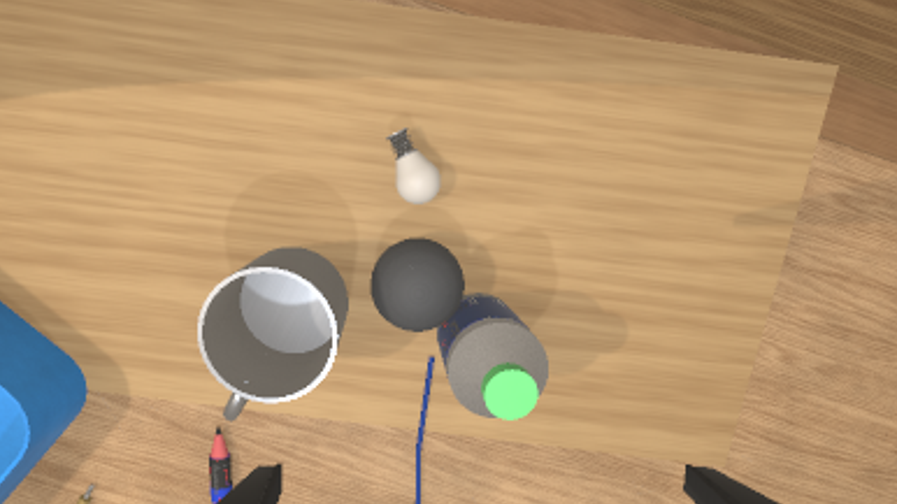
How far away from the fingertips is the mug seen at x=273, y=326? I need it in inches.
14.7

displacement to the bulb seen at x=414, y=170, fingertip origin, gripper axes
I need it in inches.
left by 0.0; up by 2.7; forward by 12.8

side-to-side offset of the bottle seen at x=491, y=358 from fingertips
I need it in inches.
right by 1.6

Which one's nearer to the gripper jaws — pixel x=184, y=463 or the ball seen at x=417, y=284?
ball seen at x=417, y=284

